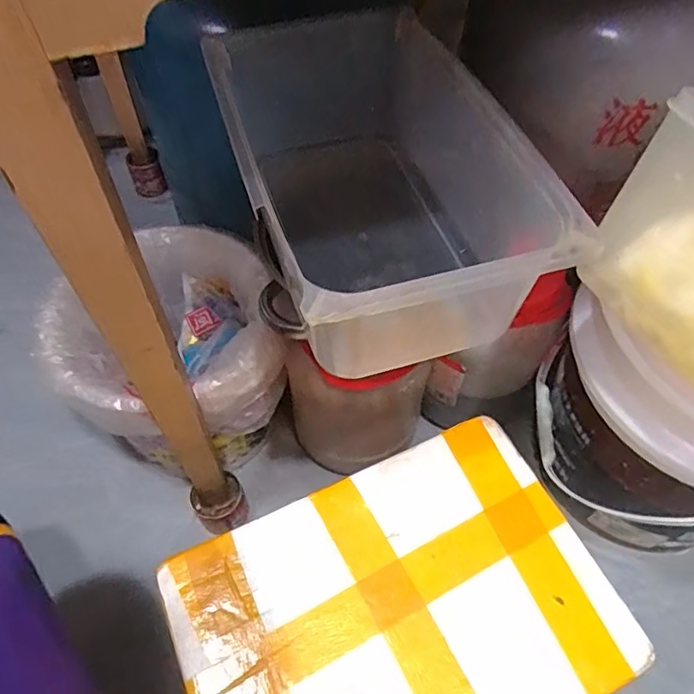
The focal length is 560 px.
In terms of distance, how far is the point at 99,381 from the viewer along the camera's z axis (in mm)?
584

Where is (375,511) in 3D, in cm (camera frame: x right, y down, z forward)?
(2.7, 15.6, 52.7)

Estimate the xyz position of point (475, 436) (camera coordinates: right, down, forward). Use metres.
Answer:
(0.131, 0.091, 0.569)

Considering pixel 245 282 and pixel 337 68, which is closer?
pixel 337 68

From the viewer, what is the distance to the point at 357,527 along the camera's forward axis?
1.710 ft

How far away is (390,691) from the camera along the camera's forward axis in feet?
1.463

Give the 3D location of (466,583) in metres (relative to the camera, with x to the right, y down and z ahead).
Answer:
(0.106, 0.210, 0.493)

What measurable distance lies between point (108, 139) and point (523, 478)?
100.2cm

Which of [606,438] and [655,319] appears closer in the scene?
[655,319]

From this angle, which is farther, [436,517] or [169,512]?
[169,512]

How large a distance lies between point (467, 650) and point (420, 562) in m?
0.079

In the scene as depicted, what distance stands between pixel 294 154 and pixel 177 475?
0.449m

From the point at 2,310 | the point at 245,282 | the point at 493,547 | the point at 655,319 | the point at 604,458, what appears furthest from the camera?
the point at 2,310

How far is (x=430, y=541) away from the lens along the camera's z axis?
514mm

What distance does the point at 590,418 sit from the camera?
61.4cm

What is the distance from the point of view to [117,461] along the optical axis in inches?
31.39

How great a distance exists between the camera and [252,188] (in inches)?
14.80

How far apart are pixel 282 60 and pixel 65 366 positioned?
0.369m

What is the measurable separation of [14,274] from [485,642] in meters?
0.959

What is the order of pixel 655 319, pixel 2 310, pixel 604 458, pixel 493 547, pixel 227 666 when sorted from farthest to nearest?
pixel 2 310 → pixel 604 458 → pixel 493 547 → pixel 227 666 → pixel 655 319

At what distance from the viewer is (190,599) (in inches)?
19.21

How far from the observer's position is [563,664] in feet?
1.529

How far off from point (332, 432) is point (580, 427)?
281 millimetres
